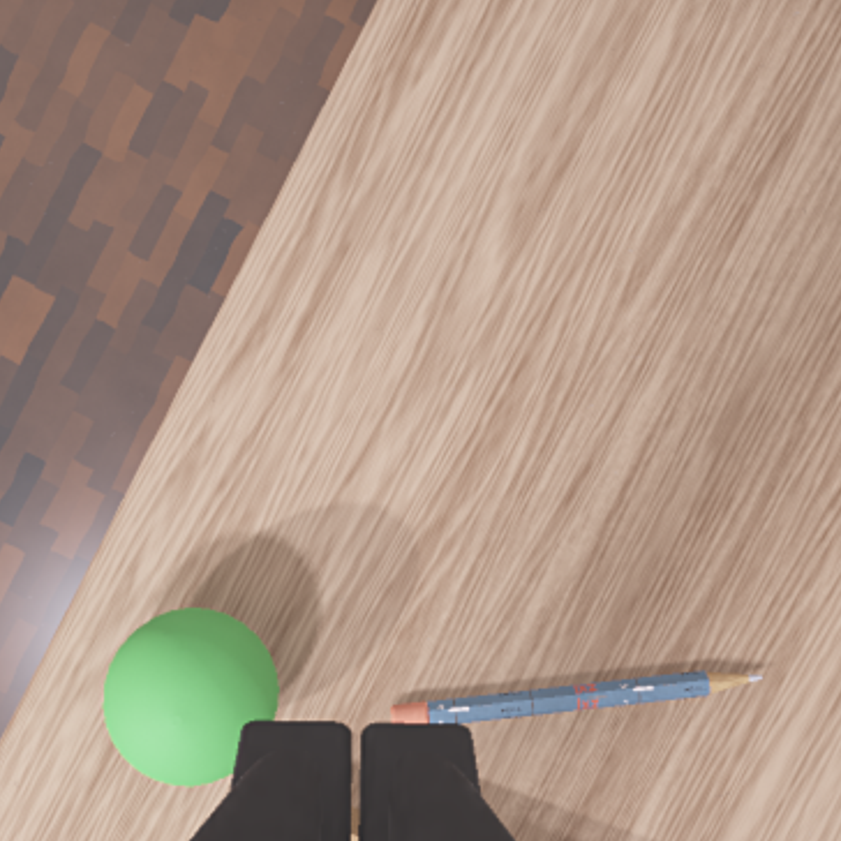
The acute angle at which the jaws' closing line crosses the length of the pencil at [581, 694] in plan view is 7°.
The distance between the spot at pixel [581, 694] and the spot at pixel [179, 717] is 140 millimetres.
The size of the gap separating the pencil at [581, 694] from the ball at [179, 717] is 42 millimetres.
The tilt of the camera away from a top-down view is 4°.
